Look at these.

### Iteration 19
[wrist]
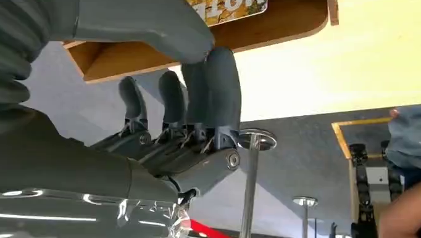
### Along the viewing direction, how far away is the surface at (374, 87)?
37 centimeters

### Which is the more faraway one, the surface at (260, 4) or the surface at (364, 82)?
The surface at (364, 82)

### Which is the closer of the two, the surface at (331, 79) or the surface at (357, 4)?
The surface at (357, 4)


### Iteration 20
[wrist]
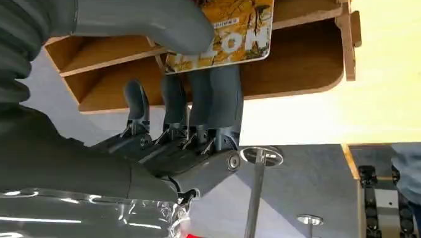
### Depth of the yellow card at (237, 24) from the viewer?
11 centimeters

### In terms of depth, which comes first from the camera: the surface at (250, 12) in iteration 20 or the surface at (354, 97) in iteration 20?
The surface at (250, 12) in iteration 20

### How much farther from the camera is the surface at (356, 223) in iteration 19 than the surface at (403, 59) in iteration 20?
155 centimeters


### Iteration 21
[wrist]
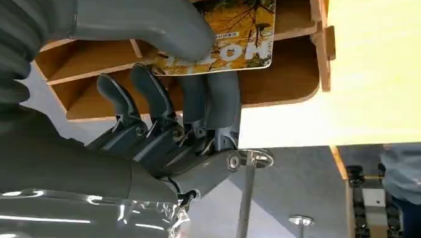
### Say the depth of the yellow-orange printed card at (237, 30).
12 centimeters

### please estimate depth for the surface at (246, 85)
14 centimeters

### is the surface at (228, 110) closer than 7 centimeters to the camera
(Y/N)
N

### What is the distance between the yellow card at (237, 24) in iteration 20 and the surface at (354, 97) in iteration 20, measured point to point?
26 centimeters


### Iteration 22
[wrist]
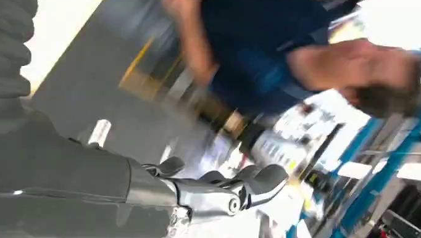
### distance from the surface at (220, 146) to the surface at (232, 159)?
13 centimeters

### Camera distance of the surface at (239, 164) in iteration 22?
204 centimeters

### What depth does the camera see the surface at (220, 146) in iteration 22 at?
210 centimeters

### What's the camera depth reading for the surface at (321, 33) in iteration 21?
11 centimeters

